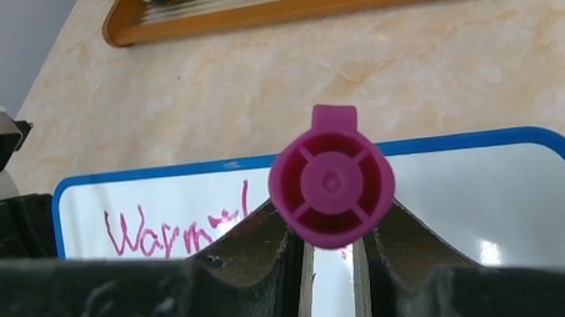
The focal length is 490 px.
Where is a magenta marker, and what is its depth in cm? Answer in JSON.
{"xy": [331, 181], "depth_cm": 7.6}
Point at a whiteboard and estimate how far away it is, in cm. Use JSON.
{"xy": [506, 196], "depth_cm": 17.9}
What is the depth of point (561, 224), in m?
0.171
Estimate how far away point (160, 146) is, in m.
0.504
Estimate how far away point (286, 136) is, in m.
0.424
